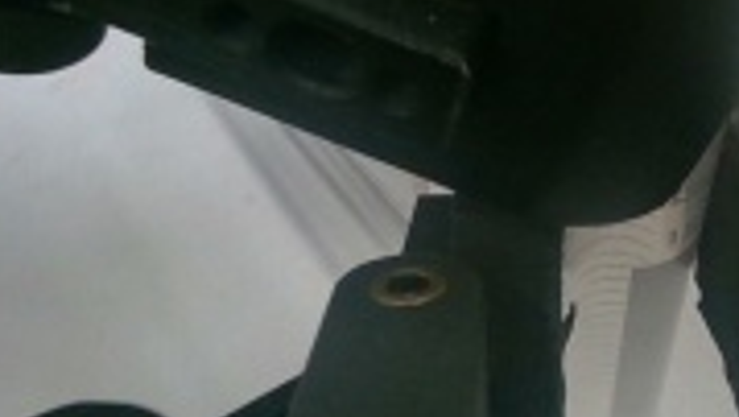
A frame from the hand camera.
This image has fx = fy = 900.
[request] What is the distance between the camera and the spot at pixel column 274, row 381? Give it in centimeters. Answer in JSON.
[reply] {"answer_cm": 20.6}
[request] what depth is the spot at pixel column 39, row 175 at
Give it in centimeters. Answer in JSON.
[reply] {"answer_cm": 25.9}
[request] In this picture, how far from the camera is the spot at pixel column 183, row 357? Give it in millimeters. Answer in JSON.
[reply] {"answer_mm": 214}
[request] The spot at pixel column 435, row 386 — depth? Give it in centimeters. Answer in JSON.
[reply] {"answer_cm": 6.2}
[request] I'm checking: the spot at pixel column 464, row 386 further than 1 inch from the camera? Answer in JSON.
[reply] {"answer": true}
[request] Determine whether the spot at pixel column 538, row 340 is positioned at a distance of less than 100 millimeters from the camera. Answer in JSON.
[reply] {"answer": true}
